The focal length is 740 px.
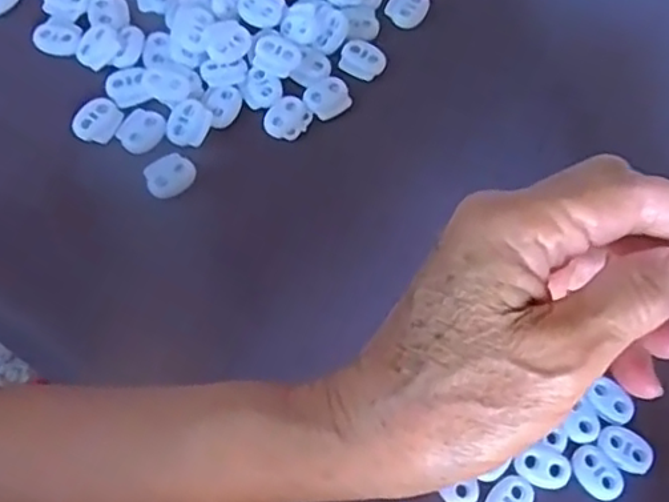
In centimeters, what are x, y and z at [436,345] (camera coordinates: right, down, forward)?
(2.7, 2.5, 19.8)

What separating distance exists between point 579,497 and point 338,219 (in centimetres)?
16.8

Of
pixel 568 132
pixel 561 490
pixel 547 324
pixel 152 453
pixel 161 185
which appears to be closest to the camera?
pixel 547 324

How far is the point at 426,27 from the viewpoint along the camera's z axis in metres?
0.381

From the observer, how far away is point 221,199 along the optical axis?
35.4 cm

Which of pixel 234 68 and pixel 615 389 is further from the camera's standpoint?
pixel 234 68

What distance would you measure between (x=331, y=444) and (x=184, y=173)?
6.91 inches

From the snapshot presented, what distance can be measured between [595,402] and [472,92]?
0.162 m

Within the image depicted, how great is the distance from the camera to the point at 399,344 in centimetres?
20.4

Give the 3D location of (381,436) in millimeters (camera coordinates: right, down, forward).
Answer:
(12, 49, 197)

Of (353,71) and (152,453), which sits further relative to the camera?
(353,71)

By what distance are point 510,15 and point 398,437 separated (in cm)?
26.5

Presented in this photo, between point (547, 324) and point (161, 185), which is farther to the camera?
point (161, 185)

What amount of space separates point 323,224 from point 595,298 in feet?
0.614

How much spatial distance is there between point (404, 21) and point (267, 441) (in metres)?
0.247

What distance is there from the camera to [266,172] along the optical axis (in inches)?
14.15

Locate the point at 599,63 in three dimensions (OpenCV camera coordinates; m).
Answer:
(0.133, -0.094, 0.375)

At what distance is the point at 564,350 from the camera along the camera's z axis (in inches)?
7.54

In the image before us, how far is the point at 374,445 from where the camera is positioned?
0.198 m

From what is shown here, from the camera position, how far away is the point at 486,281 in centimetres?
19.8

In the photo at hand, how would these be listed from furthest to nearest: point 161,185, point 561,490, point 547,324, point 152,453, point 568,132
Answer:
point 568,132
point 161,185
point 561,490
point 152,453
point 547,324

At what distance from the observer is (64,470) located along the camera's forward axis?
0.747 ft

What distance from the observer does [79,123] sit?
1.134 feet
